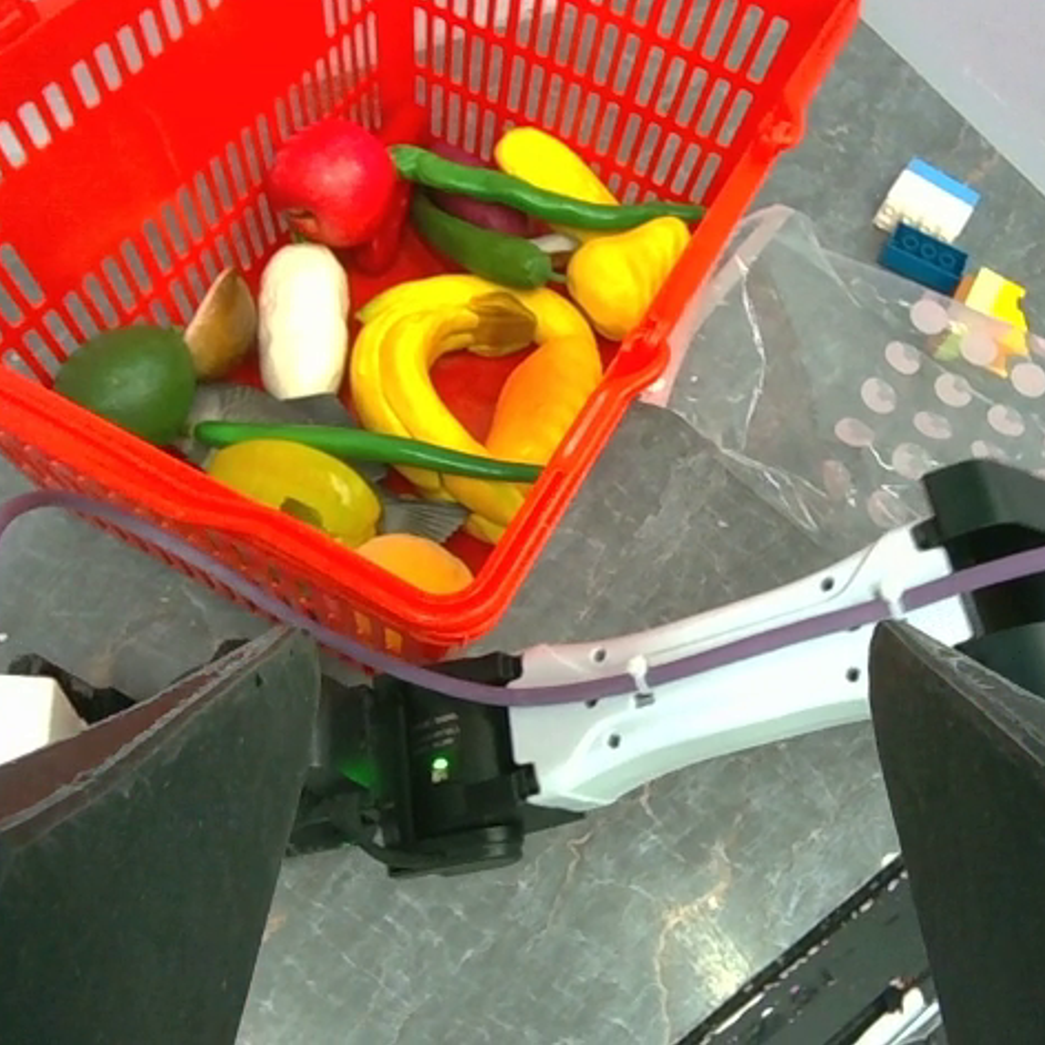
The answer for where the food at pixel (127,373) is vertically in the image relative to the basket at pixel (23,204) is down.
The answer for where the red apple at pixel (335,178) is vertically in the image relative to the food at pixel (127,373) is up.
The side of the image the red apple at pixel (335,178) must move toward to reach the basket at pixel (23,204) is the left.
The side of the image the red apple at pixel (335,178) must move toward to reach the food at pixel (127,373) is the left.
